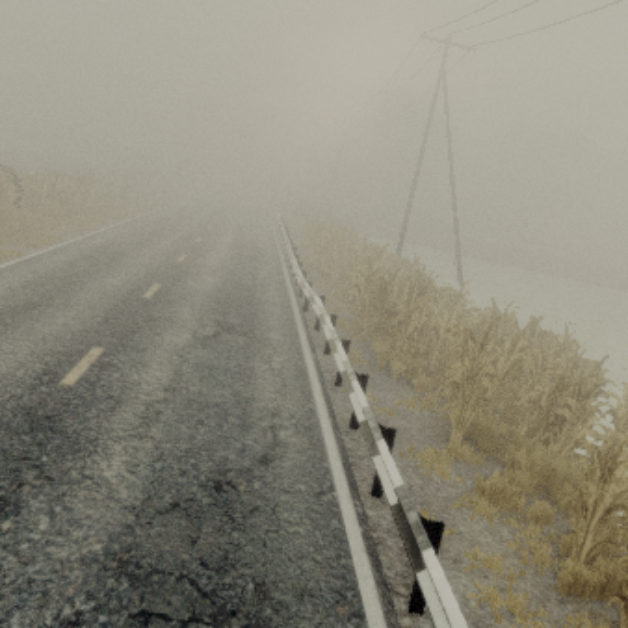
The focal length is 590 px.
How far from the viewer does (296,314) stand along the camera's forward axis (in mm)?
15814

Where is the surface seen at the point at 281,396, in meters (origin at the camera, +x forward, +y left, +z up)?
(9.61, 0.48, -1.32)

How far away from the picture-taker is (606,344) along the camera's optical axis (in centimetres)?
2512

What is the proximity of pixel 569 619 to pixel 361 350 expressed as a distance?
351 inches

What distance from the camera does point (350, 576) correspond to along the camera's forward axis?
5.47 m

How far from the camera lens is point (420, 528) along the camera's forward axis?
16.1ft

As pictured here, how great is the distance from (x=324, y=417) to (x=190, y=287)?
322 inches

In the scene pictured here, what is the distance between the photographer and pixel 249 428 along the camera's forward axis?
26.8ft

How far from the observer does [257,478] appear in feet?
22.6

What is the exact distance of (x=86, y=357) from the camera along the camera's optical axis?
9581 millimetres

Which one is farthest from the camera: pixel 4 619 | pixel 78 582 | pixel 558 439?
pixel 558 439

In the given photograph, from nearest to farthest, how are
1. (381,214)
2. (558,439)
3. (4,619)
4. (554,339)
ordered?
(4,619), (558,439), (554,339), (381,214)

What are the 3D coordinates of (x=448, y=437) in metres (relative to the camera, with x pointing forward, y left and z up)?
(9.64, -2.25, -2.04)

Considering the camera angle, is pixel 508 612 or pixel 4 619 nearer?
pixel 4 619

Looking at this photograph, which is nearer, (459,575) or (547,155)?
(459,575)

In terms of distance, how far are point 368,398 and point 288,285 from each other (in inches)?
386

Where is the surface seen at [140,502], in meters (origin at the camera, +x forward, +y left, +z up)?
(5.96, 1.65, -1.83)

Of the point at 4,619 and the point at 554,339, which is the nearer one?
the point at 4,619

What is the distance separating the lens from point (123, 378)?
9.03m
